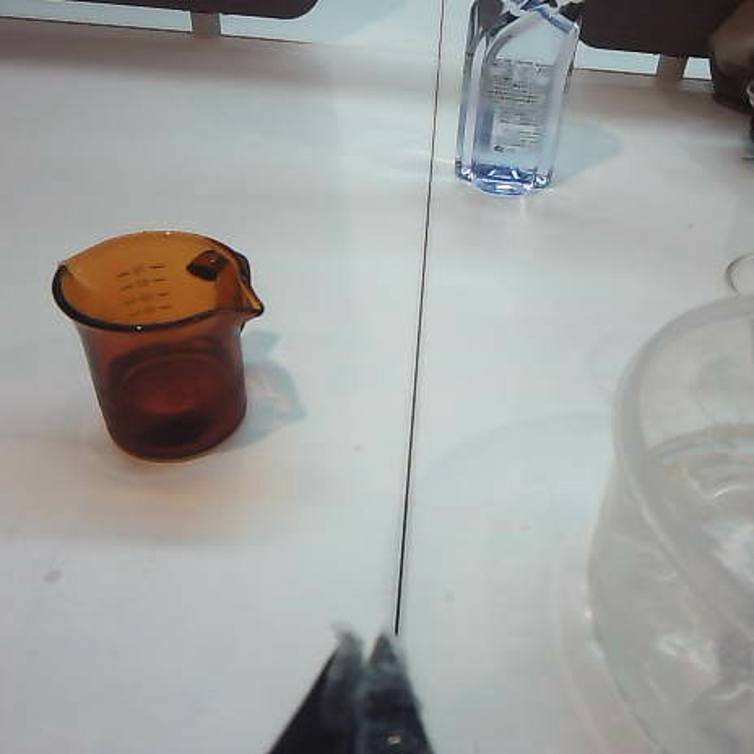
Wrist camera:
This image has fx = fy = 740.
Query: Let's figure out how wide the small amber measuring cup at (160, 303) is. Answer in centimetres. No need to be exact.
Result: About 6 centimetres.
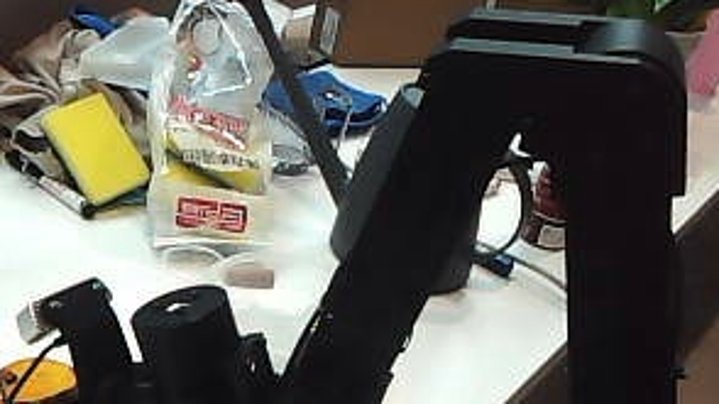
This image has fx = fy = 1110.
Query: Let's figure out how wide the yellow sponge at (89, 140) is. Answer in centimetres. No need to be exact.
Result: About 7 centimetres.
